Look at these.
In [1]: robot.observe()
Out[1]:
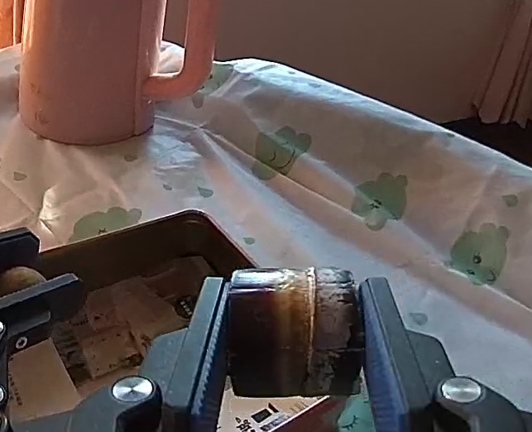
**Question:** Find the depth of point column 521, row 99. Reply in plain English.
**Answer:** Point column 521, row 99 lies at roughly 2149 millimeters from the camera.

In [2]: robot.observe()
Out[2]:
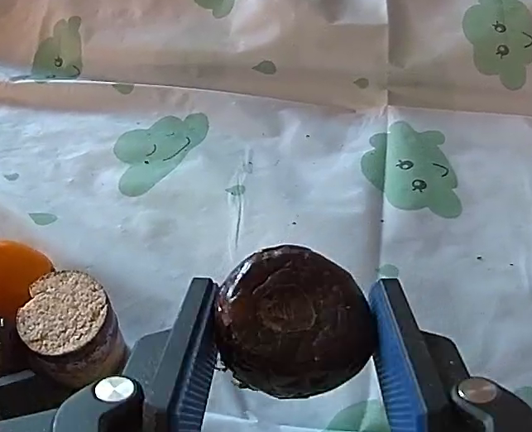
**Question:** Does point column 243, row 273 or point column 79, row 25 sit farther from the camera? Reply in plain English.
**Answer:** Between point column 243, row 273 and point column 79, row 25, the object deeper in the scene is point column 79, row 25.

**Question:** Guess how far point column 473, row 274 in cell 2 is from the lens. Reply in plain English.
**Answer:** From where the picture was taken, point column 473, row 274 in cell 2 is about 181 millimeters away.

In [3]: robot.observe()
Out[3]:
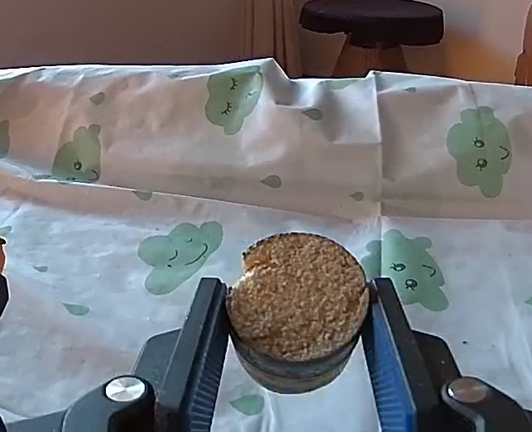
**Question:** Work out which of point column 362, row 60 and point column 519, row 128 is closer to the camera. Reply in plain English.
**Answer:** Depth-wise, of point column 362, row 60 and point column 519, row 128, the nearer is point column 519, row 128.

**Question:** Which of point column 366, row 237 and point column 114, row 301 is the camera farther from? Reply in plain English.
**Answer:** Of point column 366, row 237 and point column 114, row 301, the one sitting further away is point column 366, row 237.

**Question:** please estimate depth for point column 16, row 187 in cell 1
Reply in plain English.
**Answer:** The distance between the lens and point column 16, row 187 in cell 1 is 364 millimeters.

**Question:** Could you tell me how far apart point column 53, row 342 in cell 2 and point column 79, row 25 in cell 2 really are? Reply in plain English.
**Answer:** Point column 53, row 342 in cell 2 and point column 79, row 25 in cell 2 sit about 248 millimeters from each other.

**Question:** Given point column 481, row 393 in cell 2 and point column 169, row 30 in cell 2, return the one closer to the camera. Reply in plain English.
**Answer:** Of point column 481, row 393 in cell 2 and point column 169, row 30 in cell 2, the shallower in depth is point column 481, row 393 in cell 2.

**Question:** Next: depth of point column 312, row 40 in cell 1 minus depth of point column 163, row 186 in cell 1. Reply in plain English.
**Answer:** With point column 163, row 186 in cell 1 set to zero depth, point column 312, row 40 in cell 1 sits at 1094 millimeters.

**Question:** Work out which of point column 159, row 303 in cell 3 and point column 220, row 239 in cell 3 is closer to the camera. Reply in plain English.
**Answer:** Depth-wise, of point column 159, row 303 in cell 3 and point column 220, row 239 in cell 3, the nearer is point column 159, row 303 in cell 3.

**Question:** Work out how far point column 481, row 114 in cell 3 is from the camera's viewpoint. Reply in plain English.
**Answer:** Measured from the camera, point column 481, row 114 in cell 3 is 321 millimeters away.

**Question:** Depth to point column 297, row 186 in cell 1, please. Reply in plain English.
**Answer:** By my estimate, point column 297, row 186 in cell 1 is 408 millimeters from the camera.

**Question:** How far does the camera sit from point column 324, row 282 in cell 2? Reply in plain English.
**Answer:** The distance between the lens and point column 324, row 282 in cell 2 is 112 millimeters.

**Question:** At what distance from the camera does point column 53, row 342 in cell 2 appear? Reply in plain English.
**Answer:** Looking through the camera, point column 53, row 342 in cell 2 is about 143 millimeters away.

